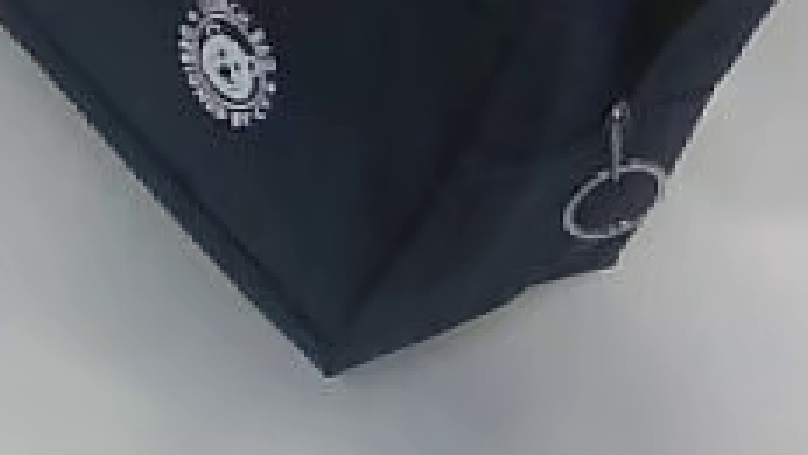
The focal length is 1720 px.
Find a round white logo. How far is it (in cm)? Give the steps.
Position in the image: (229, 57)
Opposite edges: (185, 19), (271, 105)
Span in the image = sqrt((271 - 185)**2 + (105 - 19)**2) = 122 px
True span ~ 3.2 cm
Depth = focal length * true span / span in the image = 1720 * 3.2 / 122 = 45.1 cm
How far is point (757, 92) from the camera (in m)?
0.57
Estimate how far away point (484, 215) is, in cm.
42.7
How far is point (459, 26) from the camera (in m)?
0.38
